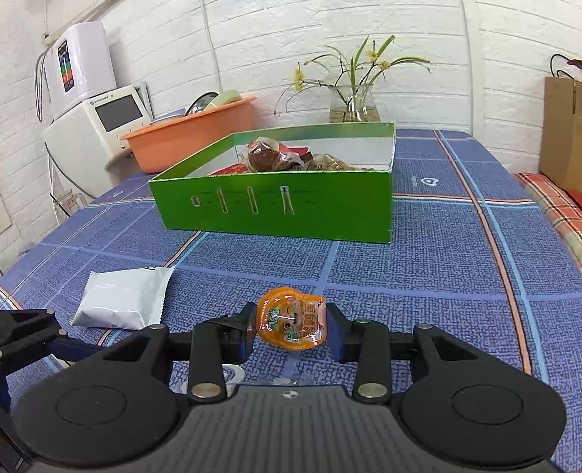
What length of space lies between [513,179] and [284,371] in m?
0.40

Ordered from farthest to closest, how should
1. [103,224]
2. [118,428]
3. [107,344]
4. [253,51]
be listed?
1. [253,51]
2. [103,224]
3. [107,344]
4. [118,428]

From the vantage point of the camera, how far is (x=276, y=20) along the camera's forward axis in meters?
0.56

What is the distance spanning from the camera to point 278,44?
595 millimetres

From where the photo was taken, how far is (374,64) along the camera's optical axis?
457 mm

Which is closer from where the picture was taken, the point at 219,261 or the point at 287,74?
the point at 219,261

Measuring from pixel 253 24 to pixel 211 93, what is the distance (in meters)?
0.24

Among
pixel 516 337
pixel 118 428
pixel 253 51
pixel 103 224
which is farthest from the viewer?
pixel 253 51

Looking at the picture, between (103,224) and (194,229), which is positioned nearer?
(194,229)

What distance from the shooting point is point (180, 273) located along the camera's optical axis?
26.0 centimetres

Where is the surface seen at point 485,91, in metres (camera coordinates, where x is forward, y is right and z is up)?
(0.483, 0.457, 0.344)

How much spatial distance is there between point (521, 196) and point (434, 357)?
0.34 meters

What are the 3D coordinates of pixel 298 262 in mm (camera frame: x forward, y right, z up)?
(246, 7, -23)

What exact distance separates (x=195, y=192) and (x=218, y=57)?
0.59 m

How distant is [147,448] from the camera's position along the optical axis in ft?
0.12

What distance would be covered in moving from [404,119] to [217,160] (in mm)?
457

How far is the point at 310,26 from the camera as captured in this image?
54.6 centimetres

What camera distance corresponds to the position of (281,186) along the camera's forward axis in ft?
0.81

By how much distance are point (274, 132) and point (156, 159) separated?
33.1 centimetres

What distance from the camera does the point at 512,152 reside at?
530 millimetres

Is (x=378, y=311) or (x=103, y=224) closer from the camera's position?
(x=378, y=311)

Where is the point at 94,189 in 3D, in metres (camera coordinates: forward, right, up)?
(0.779, -0.664, 0.162)

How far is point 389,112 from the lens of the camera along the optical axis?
61.1 centimetres
